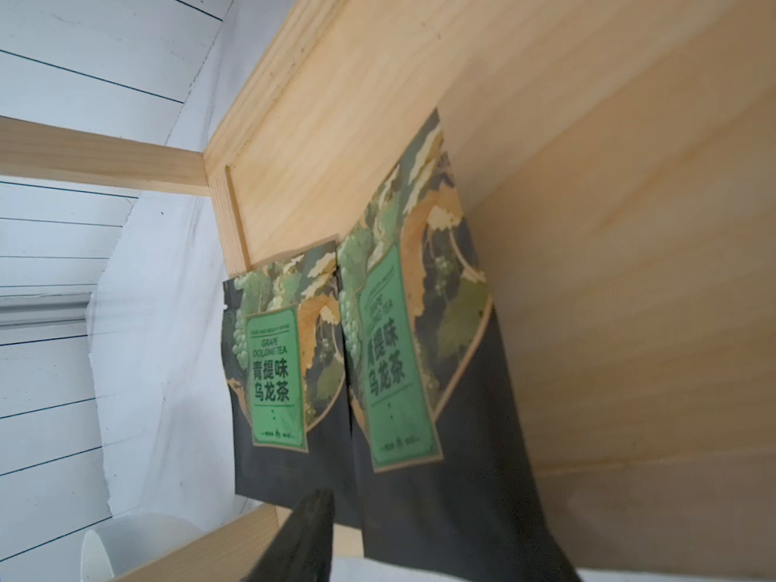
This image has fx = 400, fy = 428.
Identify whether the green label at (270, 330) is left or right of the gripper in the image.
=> left
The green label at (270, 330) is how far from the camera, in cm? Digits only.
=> 16.1
